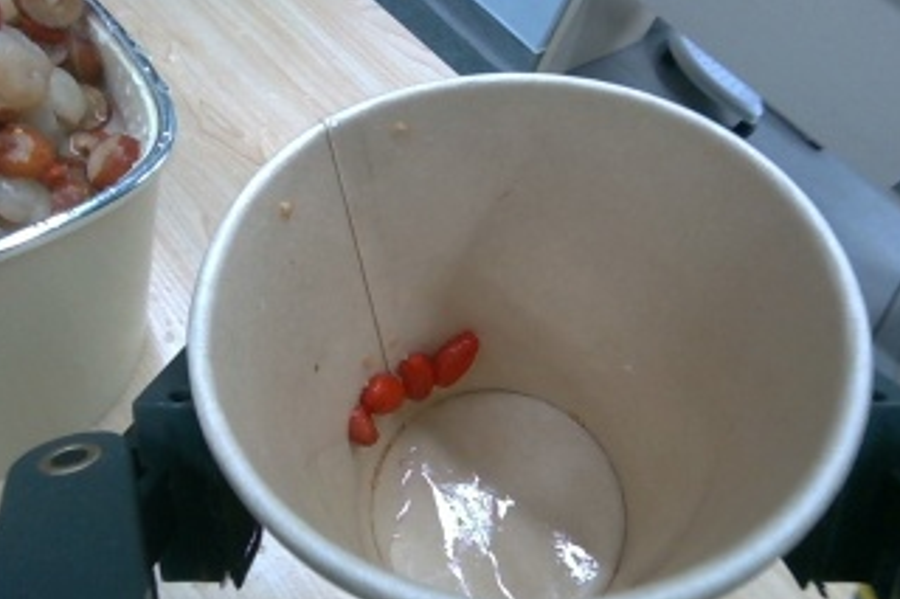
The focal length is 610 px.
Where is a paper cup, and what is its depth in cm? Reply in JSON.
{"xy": [532, 209], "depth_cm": 11.2}
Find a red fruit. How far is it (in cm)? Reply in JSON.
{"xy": [454, 358], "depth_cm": 14.4}
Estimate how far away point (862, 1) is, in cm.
106.1
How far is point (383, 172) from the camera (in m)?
0.096
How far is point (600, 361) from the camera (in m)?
0.132
